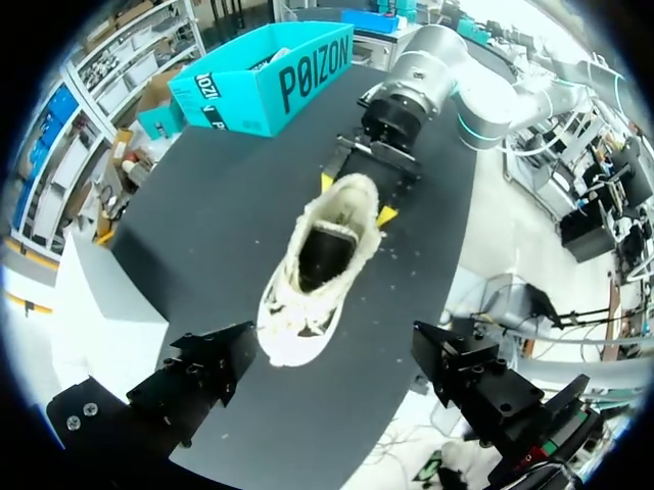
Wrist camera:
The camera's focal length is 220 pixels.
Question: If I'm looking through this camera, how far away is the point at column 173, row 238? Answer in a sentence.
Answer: The depth of the point at column 173, row 238 is 31.3 centimetres.

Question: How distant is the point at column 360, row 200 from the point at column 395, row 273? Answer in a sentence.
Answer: The straight-line distance between the point at column 395, row 273 and the point at column 360, row 200 is 11.4 centimetres.

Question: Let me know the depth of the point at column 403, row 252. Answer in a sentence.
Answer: The distance between the lens and the point at column 403, row 252 is 30.3 centimetres.

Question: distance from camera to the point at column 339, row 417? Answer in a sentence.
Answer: The z-distance from the camera to the point at column 339, row 417 is 23.5 centimetres.

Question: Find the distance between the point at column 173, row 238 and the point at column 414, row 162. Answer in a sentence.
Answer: Taking depth into account, the point at column 173, row 238 and the point at column 414, row 162 are 41.3 centimetres apart.

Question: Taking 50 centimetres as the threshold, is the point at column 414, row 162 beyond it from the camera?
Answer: no

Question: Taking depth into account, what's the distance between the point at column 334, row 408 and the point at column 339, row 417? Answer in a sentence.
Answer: A string stretched from the point at column 334, row 408 to the point at column 339, row 417 would measure 1.6 centimetres.

